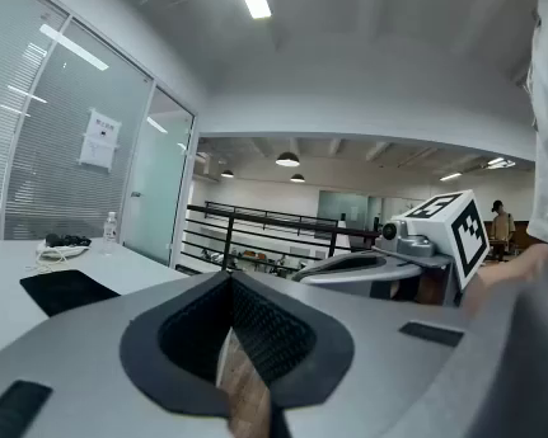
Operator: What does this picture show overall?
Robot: It shows a wide-angle view past a gripper in a bright indoor workspace, with a white table, glass partitions, a black railing and a white block with black-and-white markers.
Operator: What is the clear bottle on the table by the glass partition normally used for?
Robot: Holding drinking water
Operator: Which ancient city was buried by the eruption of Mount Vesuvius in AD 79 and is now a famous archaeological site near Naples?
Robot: The city was Pompeii.
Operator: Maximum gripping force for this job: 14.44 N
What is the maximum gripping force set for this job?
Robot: The maximum gripping force is 14.44 N.
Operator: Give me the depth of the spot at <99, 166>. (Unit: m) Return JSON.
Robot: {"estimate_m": 1.18}
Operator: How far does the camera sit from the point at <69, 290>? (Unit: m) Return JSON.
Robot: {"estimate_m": 0.40}
